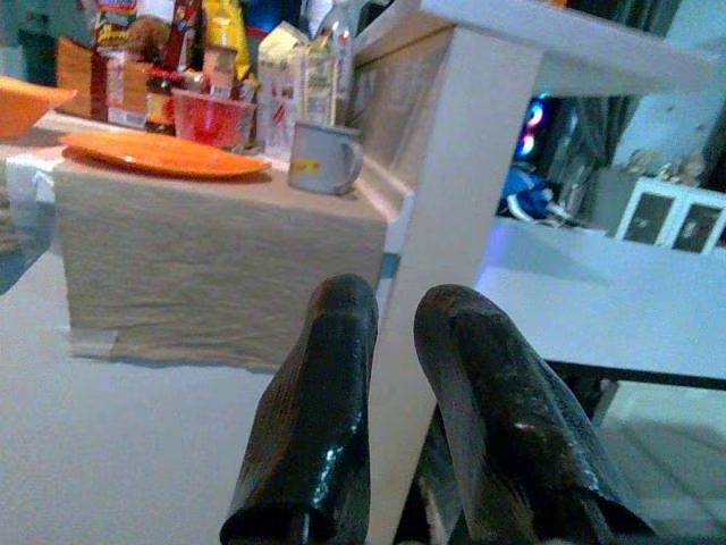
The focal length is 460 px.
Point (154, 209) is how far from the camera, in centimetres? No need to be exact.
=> 45
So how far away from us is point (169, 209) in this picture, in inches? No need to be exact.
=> 18
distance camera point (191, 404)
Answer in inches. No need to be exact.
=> 22
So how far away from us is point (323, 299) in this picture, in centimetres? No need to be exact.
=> 9
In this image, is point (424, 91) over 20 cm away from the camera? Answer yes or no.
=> yes
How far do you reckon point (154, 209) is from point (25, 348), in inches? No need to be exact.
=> 9
